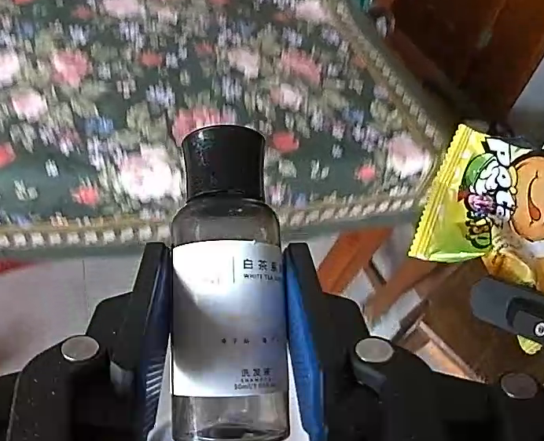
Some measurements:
Is the camera closer to the spot at pixel (241, 311) than to the spot at pixel (361, 50)? yes
Straight-line distance, the spot at pixel (461, 111) to the spot at pixel (241, 311)? Tell me briefly. Roughly 1.903 meters.
Find the distance between the spot at pixel (461, 111) and the camera. Tell me briefly. Estimated at 1.791 meters.
